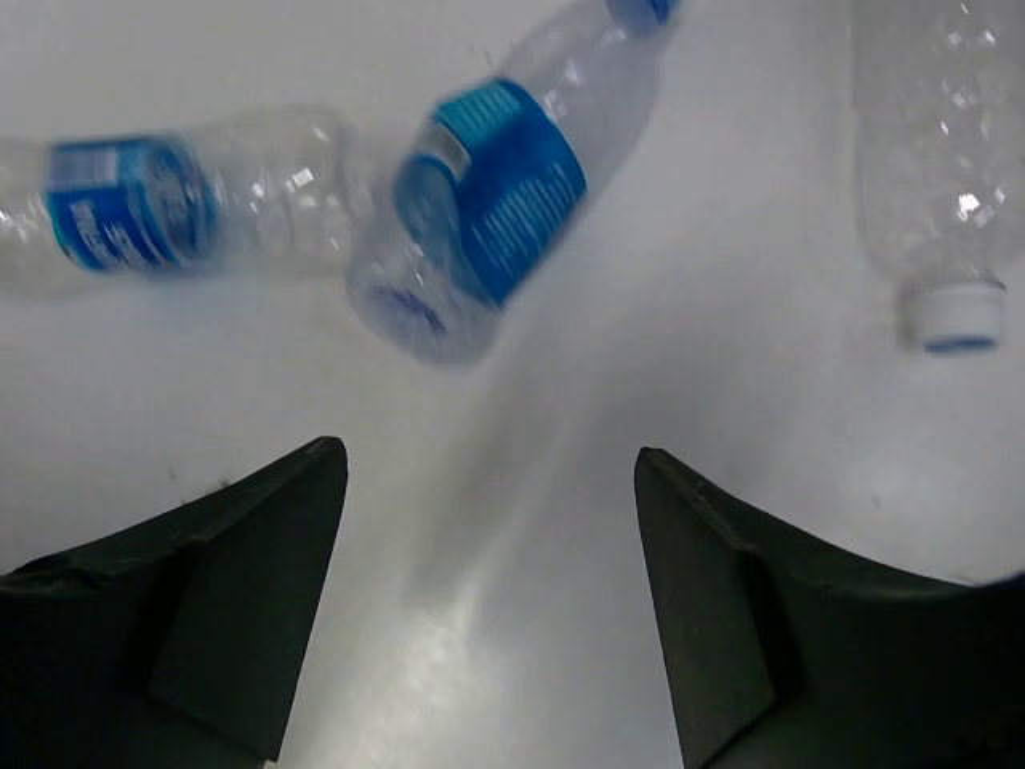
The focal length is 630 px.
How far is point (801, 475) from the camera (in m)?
0.27
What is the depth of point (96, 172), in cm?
24.8
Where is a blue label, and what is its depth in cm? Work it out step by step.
Position in the image: (130, 204)
Edge pixels: (130, 138), (130, 268)
Span in pixels = 268 - 138 = 130 px
True span ≈ 5.3 cm
Depth = focal length · true span / span in pixels = 630 · 5.3 / 130 = 25.7 cm
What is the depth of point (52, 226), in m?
0.26
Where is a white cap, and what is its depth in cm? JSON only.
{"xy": [955, 319], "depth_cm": 24.3}
